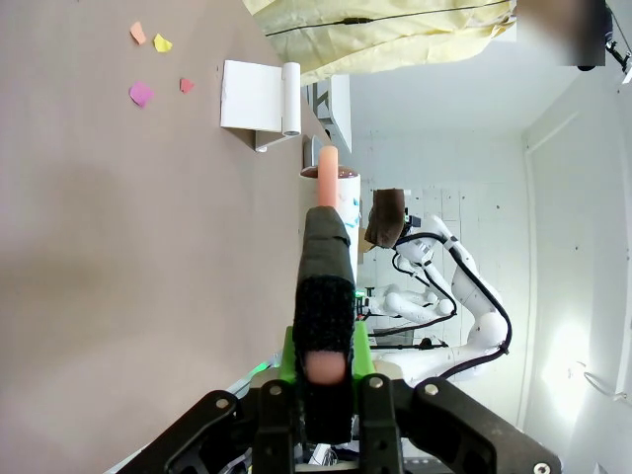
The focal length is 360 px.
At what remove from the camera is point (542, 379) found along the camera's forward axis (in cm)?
312.4

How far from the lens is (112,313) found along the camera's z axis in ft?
0.84

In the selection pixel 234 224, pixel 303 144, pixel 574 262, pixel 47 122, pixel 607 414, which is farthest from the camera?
pixel 574 262

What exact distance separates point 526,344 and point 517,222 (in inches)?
57.02

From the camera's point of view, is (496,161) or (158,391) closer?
(158,391)

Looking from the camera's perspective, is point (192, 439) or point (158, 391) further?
point (158, 391)

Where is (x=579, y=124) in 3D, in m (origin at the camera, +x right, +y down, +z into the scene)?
(2.307, -1.177, 2.480)

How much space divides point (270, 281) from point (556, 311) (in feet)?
11.31

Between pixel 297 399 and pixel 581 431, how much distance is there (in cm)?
322.1

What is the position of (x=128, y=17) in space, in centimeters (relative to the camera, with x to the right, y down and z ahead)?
(-17.9, -22.0, 24.2)

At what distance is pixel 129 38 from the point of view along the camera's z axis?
0.818 feet

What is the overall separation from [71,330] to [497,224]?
4292 millimetres

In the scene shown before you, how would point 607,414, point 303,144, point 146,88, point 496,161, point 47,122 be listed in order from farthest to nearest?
point 496,161, point 607,414, point 303,144, point 146,88, point 47,122

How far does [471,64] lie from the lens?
2.69m

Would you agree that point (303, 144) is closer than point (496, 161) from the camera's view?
Yes

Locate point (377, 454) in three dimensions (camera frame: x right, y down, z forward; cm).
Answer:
(1.3, 4.9, 7.8)

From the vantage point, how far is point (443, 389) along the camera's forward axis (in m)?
0.10

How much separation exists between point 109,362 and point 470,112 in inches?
161.01

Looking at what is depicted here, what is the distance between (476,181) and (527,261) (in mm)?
1135

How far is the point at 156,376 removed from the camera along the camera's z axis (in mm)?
309

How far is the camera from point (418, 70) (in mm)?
2937

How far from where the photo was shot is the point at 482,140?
12.864 ft

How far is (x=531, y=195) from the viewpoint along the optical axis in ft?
12.30
